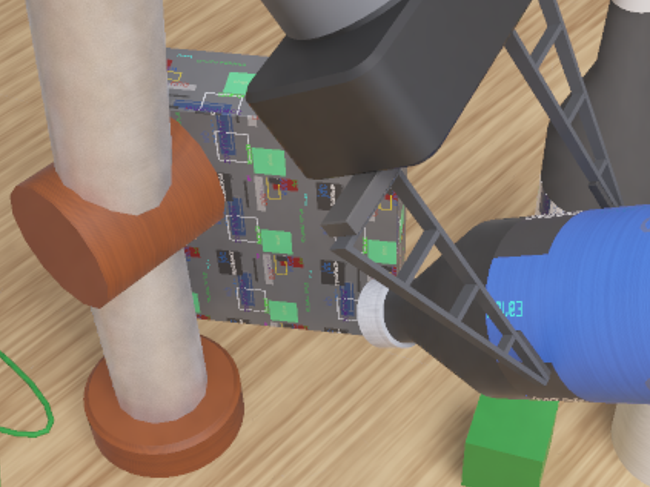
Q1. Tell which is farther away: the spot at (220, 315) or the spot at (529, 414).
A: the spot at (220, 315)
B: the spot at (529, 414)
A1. A: the spot at (220, 315)

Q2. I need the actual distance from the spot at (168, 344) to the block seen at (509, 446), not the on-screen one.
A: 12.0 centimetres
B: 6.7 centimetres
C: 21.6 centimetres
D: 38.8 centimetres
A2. C: 21.6 centimetres

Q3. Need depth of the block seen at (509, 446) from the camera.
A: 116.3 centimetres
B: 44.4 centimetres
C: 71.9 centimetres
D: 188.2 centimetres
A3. C: 71.9 centimetres

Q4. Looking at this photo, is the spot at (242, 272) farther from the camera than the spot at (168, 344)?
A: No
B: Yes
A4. B: Yes

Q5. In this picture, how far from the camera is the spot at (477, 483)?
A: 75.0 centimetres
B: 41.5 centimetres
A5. A: 75.0 centimetres

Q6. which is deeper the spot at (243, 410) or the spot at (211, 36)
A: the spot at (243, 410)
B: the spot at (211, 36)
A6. B: the spot at (211, 36)

